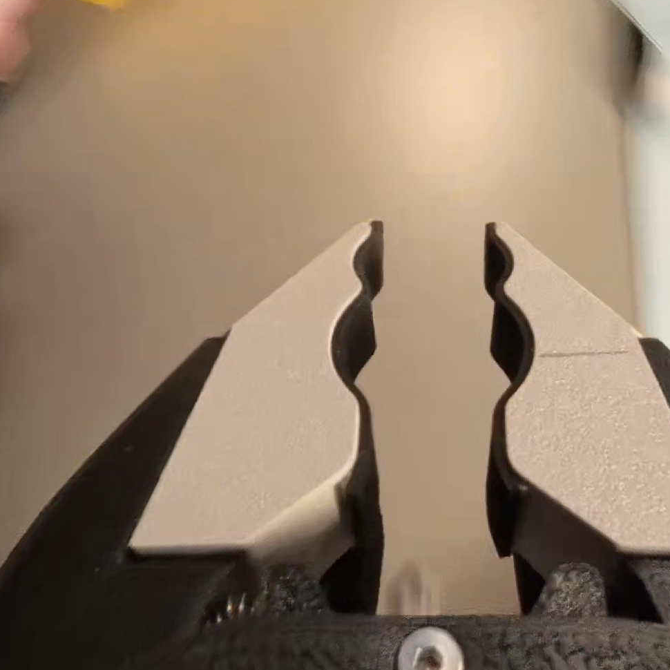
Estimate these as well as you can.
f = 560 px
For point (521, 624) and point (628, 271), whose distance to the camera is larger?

point (628, 271)

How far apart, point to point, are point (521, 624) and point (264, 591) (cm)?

~3.1 cm

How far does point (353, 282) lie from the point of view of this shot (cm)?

~10.9 cm

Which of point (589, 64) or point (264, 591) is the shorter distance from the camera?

point (264, 591)

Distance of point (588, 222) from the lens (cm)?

~27.5 cm

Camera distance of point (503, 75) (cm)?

~29.8 cm

